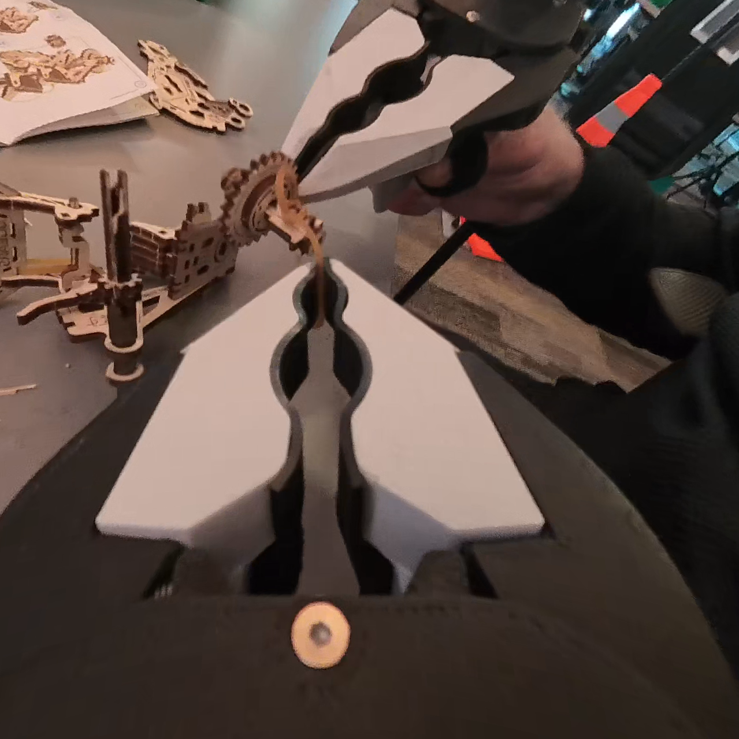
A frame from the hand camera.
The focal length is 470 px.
**Figure out the depth difference between point (263, 252) and the closer gear assembly at (264, 199)
Answer in mm.**
115 millimeters

**Figure out the depth difference between point (583, 104) and the closer point (311, 394)
Answer in mm.**
444 millimeters

**Figure out the depth difference between point (537, 34) and the closer point (298, 732)
Answer in mm.**
134 millimeters

**Figure out the depth difference between point (275, 557) and the closer point (305, 178)
Answer in mm.**
30 millimeters

**Judging from the image, how far is point (275, 557) from the gear assembly at (264, 199)? Answer in mm.**
131 millimeters

**In three-dimensional space, how far apart are point (311, 394) and point (537, 34)? Answer in mm.**
181 millimeters

